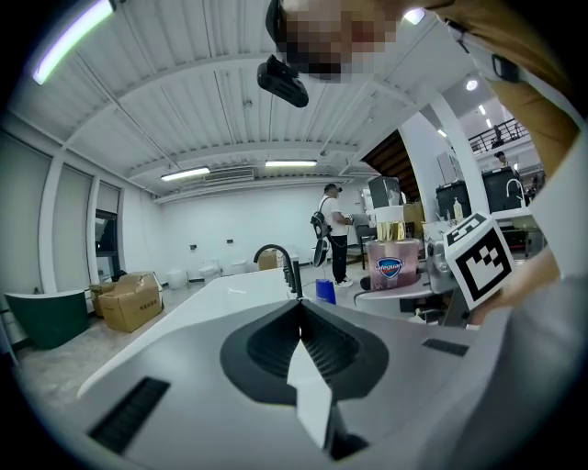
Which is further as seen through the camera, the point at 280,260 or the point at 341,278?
the point at 280,260

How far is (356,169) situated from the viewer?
383.0cm

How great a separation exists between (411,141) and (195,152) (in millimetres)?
4043

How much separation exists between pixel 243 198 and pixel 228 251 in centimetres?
156.5

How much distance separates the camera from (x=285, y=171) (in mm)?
3811

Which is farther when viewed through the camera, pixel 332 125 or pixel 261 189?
pixel 261 189

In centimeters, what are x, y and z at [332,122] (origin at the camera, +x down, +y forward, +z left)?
(-206.6, 211.4, -67.9)

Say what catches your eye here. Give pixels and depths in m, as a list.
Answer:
- pink bottle [392,265]: 0.146 m
- person [335,229]: 2.079 m

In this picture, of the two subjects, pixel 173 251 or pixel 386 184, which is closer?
pixel 386 184

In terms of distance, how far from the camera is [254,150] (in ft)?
7.854

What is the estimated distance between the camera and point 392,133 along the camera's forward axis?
2159 millimetres

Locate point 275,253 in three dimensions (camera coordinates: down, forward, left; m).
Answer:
(0.472, 3.178, 0.474)

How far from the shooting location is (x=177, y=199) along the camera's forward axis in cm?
334.1

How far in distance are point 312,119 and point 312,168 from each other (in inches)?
71.53

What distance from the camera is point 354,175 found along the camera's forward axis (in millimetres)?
3948

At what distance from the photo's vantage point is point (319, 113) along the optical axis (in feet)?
6.179

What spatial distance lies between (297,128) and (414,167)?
2218 mm

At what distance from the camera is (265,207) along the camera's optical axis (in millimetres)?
3868
